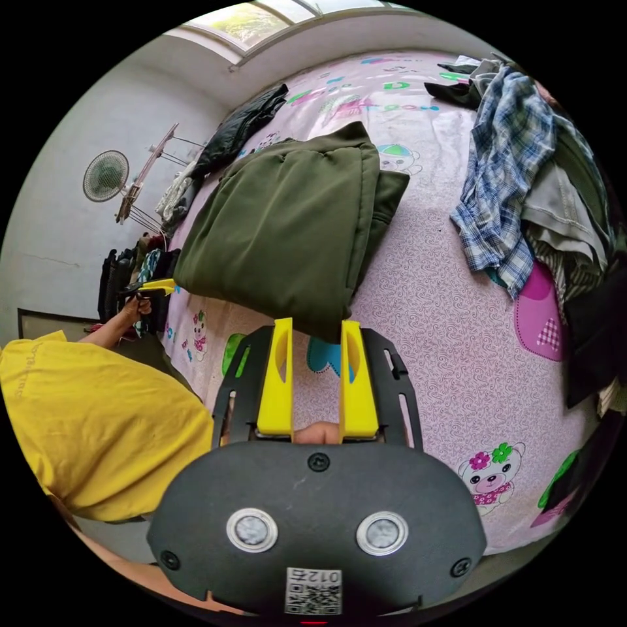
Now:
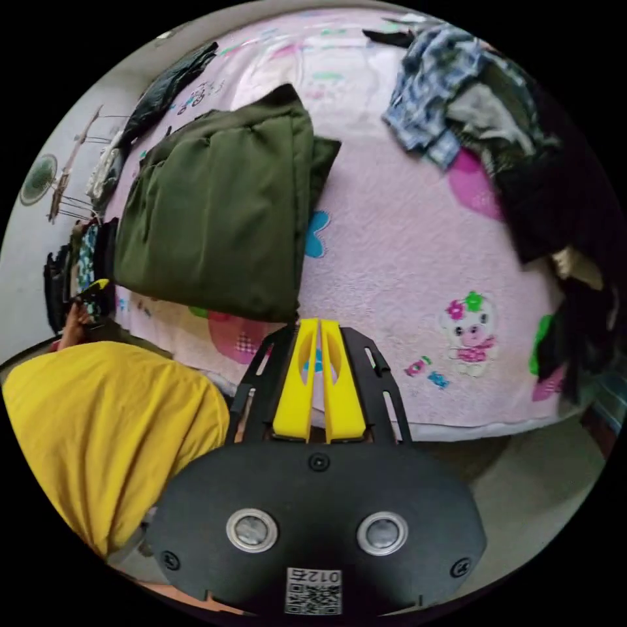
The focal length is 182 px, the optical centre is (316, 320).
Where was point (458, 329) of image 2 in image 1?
[475, 478]
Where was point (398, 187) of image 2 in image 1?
[457, 321]
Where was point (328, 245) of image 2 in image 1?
hidden
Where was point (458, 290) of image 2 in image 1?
[490, 443]
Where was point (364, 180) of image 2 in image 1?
[421, 307]
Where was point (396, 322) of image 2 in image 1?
hidden
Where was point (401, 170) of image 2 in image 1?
[465, 298]
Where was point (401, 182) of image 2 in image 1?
[463, 314]
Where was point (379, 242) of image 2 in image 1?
[421, 385]
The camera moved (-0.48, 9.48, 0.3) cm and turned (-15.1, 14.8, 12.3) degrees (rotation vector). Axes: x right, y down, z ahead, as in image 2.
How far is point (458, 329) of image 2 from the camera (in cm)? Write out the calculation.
Same point in image 1: (475, 478)
Lens distortion: too large to triangulate
Depth by eye ≈ 20.0 cm
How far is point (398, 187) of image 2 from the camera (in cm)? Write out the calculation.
Same point in image 1: (457, 321)
Lens distortion: too large to triangulate
Depth by eye ≈ 18.2 cm
